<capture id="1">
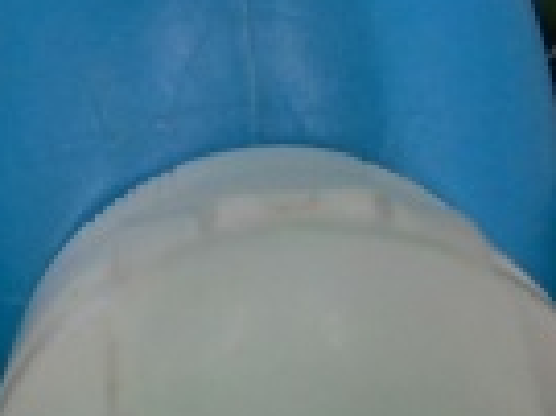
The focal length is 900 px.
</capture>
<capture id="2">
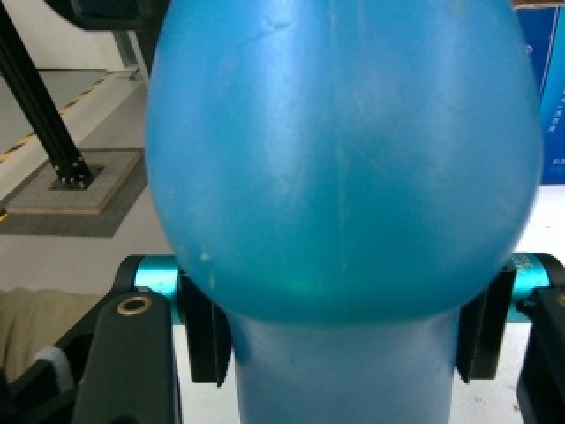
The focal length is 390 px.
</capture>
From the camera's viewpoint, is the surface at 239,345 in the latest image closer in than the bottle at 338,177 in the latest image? no
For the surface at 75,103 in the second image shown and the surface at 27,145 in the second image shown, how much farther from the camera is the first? 36.5 centimetres
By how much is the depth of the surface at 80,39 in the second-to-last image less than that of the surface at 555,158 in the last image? 27.8 centimetres
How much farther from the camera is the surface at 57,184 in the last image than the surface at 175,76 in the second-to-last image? 156.4 centimetres
